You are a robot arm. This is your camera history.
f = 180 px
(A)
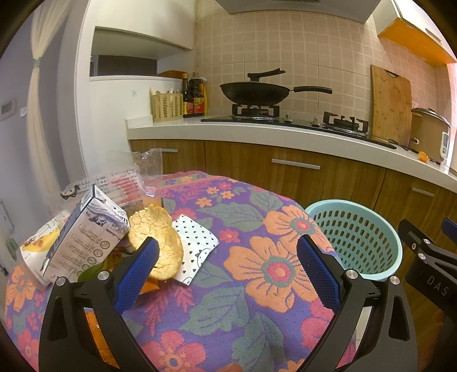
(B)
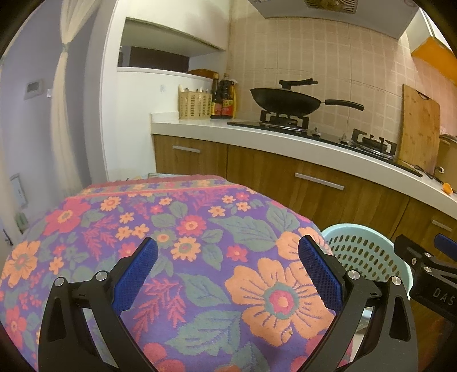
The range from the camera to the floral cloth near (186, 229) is 254 mm.
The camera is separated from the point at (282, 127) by 647 mm.
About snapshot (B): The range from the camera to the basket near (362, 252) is 349 mm.
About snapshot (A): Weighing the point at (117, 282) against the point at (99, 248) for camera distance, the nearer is the point at (117, 282).
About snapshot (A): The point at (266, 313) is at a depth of 136 mm.
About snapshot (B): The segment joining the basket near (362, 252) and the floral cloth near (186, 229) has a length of 451 mm.
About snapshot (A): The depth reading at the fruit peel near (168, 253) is 160 mm.
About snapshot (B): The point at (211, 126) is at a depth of 547 mm.
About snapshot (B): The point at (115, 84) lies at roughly 470 mm from the camera.
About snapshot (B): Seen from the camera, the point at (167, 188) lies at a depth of 367 mm.
